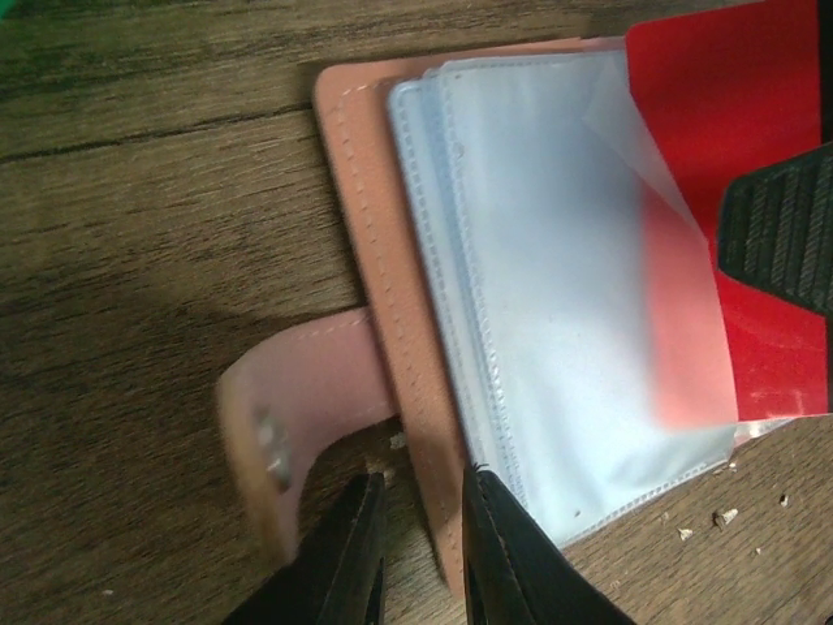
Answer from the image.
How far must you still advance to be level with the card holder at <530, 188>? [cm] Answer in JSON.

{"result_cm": 2.8}

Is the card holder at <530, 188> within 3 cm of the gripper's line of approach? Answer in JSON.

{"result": false}

